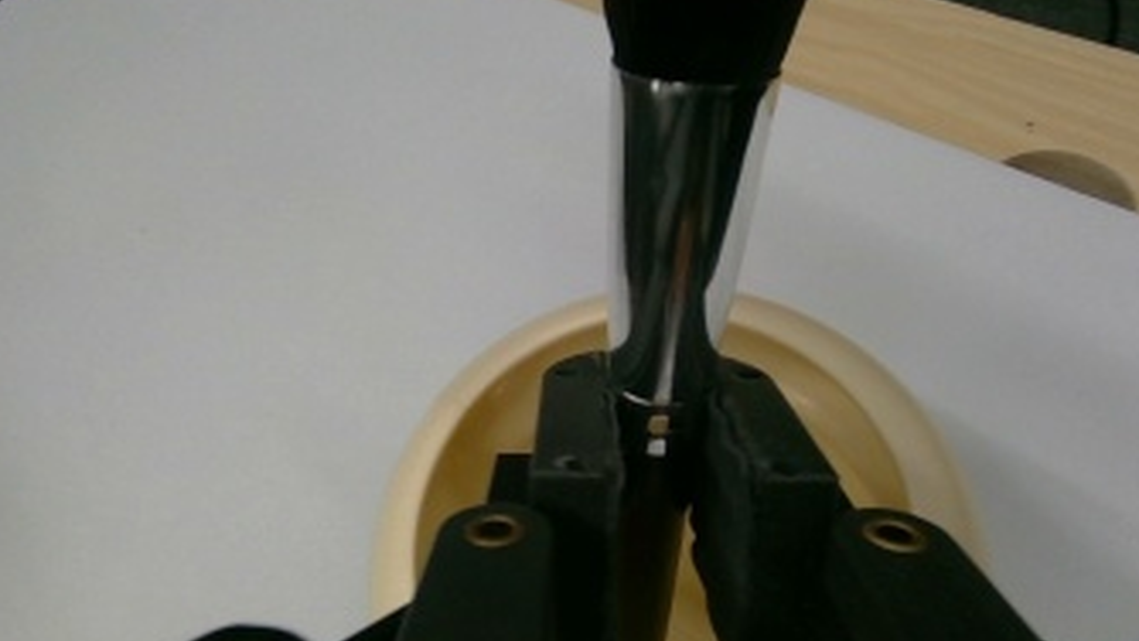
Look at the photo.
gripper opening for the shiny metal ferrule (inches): 0.6
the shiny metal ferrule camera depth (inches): 2.6
